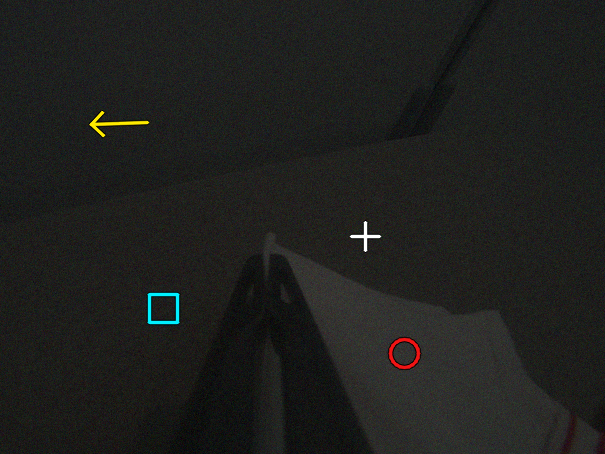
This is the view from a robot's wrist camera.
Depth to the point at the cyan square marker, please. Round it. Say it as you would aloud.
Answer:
Five inches
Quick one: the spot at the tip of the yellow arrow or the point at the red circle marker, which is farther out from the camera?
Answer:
The spot at the tip of the yellow arrow
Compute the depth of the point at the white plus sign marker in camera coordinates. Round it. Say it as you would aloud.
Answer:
Seven inches
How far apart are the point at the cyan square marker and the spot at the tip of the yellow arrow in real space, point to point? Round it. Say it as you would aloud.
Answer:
Sixteen inches
